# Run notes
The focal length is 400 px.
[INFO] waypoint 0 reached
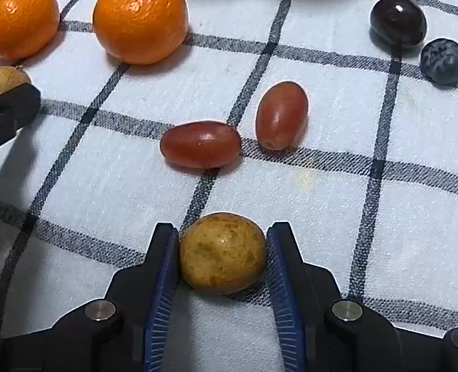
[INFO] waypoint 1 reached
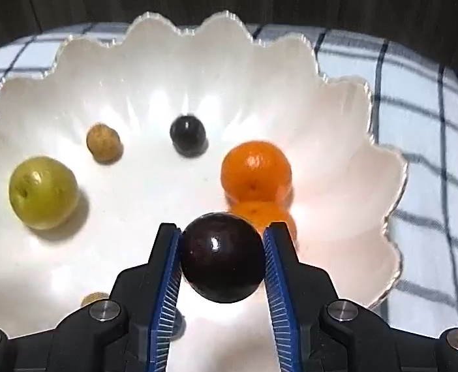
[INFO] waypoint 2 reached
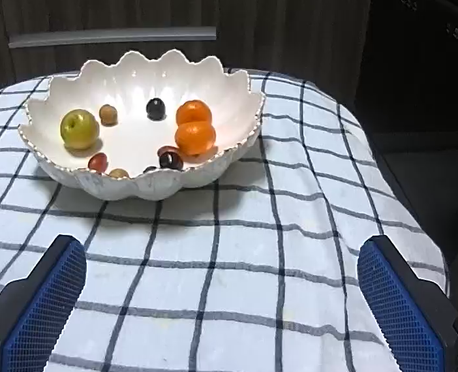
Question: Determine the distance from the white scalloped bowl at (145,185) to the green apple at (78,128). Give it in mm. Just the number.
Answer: 146

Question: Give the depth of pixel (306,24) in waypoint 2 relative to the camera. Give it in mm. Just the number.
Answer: 990

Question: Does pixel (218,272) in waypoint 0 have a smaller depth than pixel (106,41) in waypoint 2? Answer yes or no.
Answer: yes

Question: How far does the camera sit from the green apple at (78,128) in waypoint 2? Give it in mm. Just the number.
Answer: 443

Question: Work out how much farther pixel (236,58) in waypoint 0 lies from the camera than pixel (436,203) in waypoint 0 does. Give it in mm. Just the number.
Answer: 37

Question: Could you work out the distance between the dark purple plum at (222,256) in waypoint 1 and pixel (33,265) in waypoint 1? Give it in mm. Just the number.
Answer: 187

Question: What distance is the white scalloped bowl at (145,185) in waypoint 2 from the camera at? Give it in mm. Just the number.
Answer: 358

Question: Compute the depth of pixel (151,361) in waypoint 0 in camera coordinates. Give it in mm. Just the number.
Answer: 74

